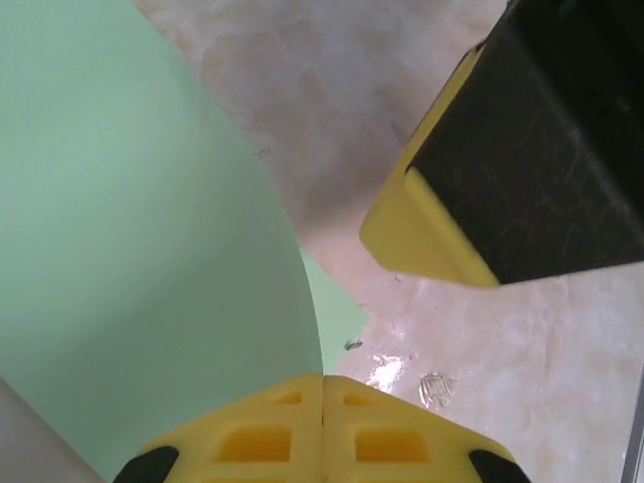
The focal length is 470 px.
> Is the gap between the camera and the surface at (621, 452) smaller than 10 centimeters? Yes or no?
no
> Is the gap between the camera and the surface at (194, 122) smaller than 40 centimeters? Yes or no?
yes
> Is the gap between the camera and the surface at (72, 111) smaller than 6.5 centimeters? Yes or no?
no
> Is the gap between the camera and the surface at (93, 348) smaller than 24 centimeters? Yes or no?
yes
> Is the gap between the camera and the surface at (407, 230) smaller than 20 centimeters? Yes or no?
yes
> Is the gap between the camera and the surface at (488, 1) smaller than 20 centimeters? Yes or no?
no
